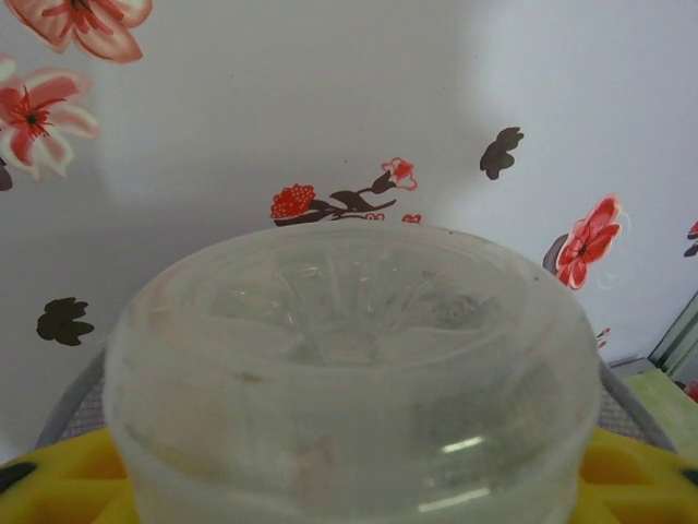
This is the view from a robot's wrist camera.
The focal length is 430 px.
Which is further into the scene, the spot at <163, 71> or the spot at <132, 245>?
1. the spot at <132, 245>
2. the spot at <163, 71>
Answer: 1
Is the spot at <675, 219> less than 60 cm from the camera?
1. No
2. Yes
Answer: 2
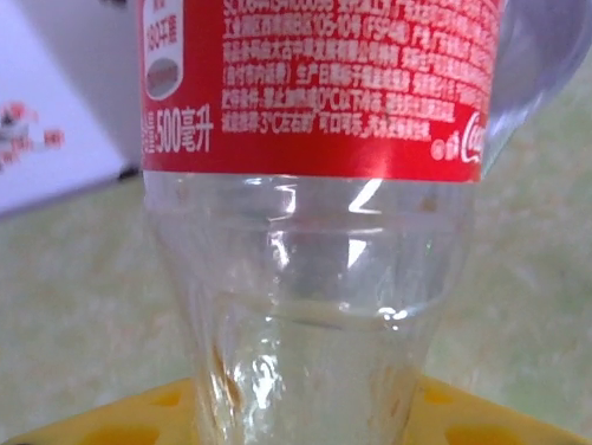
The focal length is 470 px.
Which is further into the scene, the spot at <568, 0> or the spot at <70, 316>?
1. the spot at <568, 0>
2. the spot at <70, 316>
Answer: 2
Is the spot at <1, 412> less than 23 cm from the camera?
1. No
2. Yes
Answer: 1
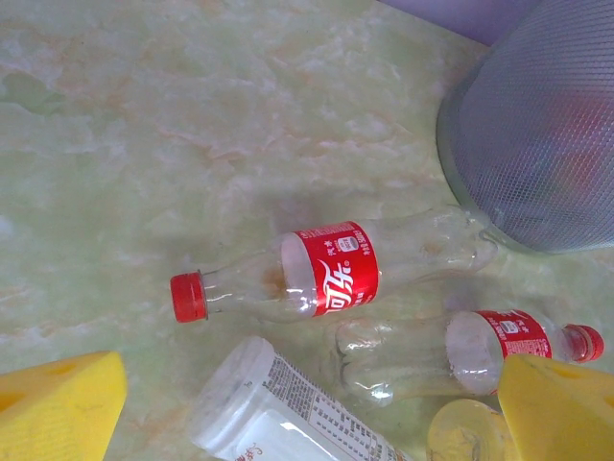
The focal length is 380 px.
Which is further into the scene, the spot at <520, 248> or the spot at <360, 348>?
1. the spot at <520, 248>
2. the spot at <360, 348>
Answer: 1
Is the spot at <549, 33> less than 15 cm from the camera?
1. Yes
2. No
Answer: 2
